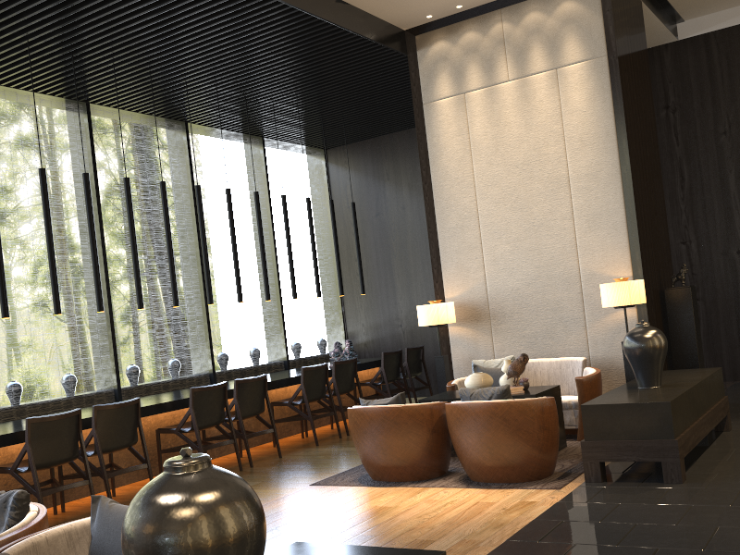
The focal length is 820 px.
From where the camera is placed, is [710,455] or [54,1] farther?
[54,1]

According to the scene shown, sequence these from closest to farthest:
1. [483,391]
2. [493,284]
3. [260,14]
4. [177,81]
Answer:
[483,391] → [260,14] → [493,284] → [177,81]

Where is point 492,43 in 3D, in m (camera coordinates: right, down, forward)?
(1.20, -2.29, 8.13)

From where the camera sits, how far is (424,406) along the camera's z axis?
5.96 metres

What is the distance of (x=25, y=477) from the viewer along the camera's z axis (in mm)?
6493

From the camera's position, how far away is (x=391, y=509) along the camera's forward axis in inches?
207

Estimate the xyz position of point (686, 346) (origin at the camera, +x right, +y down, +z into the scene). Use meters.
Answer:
(2.97, 0.65, 7.67)

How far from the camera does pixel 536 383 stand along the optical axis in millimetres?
7609

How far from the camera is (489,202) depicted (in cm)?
817

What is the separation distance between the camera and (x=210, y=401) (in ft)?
23.8

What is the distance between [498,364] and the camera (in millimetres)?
7714

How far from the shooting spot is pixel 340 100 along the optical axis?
33.1 feet

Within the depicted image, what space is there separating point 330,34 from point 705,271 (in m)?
5.40

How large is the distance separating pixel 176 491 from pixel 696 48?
32.4 ft

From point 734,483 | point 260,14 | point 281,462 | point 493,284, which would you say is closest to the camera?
point 734,483

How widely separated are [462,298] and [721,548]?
4.77 meters

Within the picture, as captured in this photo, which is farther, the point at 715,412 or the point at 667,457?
the point at 715,412

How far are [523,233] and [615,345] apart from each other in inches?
54.5

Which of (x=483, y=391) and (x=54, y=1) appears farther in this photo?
(x=54, y=1)

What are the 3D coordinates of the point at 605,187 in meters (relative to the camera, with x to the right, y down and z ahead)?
(2.16, -0.83, 7.56)

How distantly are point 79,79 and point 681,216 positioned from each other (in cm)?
707

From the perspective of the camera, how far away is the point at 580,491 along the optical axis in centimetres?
515

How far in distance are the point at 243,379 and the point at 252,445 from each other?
1478mm
